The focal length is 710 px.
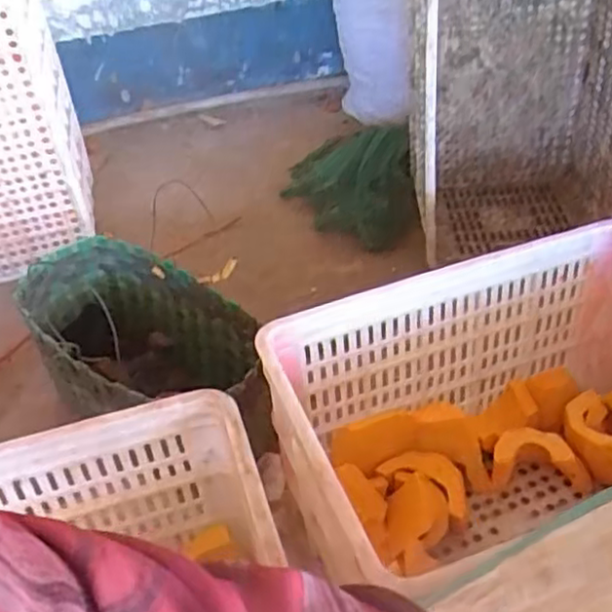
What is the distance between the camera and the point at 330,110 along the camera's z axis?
197.4 cm

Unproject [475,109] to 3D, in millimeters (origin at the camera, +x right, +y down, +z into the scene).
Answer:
(355, -413, 1467)

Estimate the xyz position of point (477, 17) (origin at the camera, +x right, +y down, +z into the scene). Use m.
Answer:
(0.336, -0.567, 1.365)

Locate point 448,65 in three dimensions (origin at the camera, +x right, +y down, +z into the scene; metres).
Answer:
(0.288, -0.484, 1.405)

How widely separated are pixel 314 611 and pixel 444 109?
1.36 metres

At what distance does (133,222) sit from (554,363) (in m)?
1.00

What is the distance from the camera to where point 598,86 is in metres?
1.37

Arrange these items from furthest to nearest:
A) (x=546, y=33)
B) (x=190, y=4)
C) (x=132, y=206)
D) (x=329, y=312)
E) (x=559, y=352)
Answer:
(x=190, y=4) > (x=132, y=206) > (x=546, y=33) > (x=559, y=352) > (x=329, y=312)

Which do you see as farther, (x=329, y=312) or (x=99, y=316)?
(x=99, y=316)

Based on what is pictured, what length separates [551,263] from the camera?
90.3 centimetres

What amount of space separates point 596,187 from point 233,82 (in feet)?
3.55

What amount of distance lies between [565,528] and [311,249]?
905 mm

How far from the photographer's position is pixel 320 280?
1.28m

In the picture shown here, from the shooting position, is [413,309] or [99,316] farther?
[99,316]

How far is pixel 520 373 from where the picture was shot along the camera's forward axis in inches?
39.62

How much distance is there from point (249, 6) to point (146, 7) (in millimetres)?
312

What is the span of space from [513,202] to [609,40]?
1.166 ft

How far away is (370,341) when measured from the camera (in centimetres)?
86.3

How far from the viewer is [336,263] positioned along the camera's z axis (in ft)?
4.36

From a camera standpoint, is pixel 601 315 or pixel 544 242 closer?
pixel 544 242

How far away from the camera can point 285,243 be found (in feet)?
4.54

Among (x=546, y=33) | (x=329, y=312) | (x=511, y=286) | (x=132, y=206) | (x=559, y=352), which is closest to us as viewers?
(x=329, y=312)

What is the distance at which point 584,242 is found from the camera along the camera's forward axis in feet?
2.98
